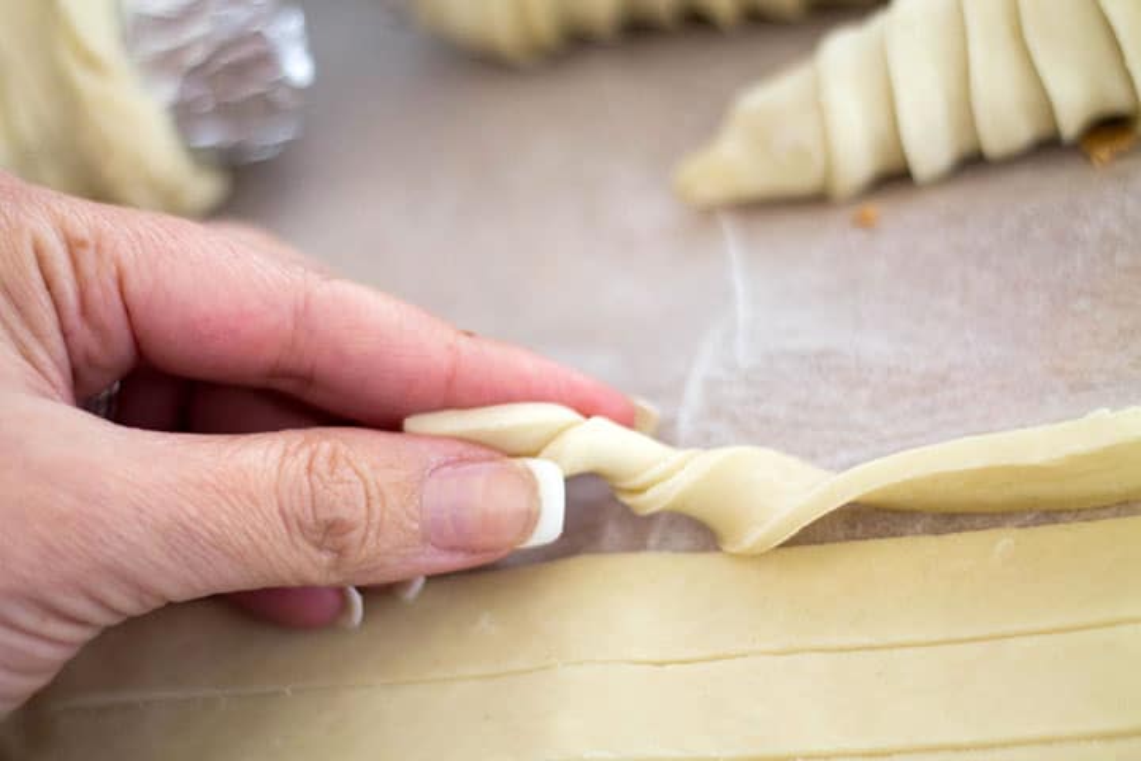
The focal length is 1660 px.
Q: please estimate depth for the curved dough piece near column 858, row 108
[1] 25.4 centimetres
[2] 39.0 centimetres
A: [1]
